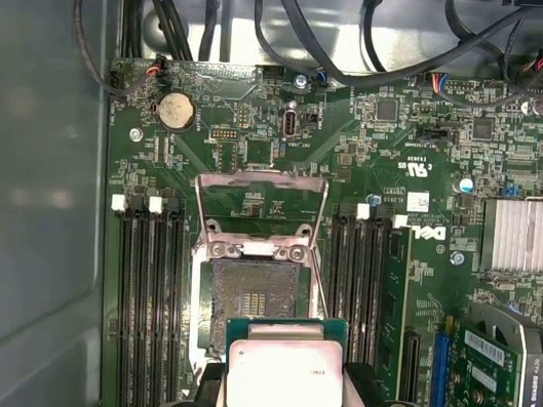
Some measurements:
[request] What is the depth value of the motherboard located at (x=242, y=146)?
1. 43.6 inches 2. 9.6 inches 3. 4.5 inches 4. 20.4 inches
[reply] 2. 9.6 inches
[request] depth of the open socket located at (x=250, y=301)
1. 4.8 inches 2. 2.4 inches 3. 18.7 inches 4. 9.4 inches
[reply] 4. 9.4 inches
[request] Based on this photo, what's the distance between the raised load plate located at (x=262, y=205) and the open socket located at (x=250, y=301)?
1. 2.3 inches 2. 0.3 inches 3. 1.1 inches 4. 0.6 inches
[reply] 1. 2.3 inches
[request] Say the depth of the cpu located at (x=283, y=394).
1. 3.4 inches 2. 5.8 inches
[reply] 2. 5.8 inches
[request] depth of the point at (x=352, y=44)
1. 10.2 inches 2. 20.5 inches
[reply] 1. 10.2 inches
